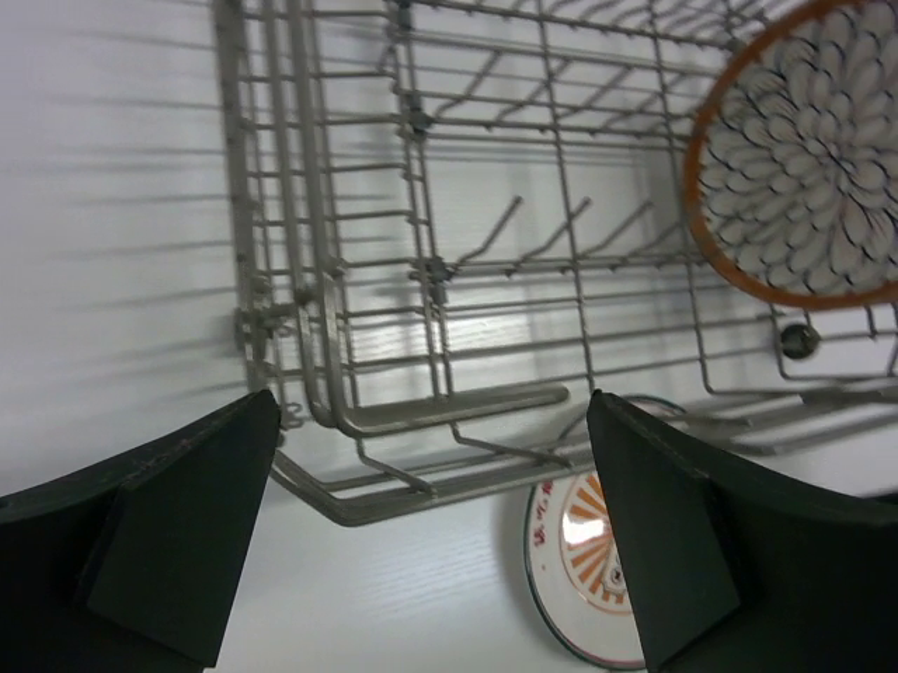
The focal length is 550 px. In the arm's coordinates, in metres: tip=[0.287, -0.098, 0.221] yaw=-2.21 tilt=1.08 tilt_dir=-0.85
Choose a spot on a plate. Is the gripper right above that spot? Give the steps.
Plate: at (575, 574)
Going straight down, the gripper lands at: (317, 422)
Gap right in the image ≈ 0.191 m
Gap up in the image ≈ -0.111 m
Image right, in the arm's axes = (cos(yaw), sin(yaw)) = (cos(-2.21), sin(-2.21)) = (-0.597, -0.803)
Image up, in the arm's axes = (-sin(yaw), cos(yaw)) = (0.803, -0.597)
Move = gap right * image right + gap up * image up = 0.191 * (-0.597, -0.803) + (-0.111) * (0.803, -0.597) = (-0.203, -0.087) m
New position = tip + move = (0.287, -0.098) + (-0.203, -0.087) = (0.084, -0.185) m
Distance to move = sqrt((-0.203)^2 + (-0.087)^2) = 0.221 m
Lined up (within 0.02 m)? 0.221 >= 0.02, so no
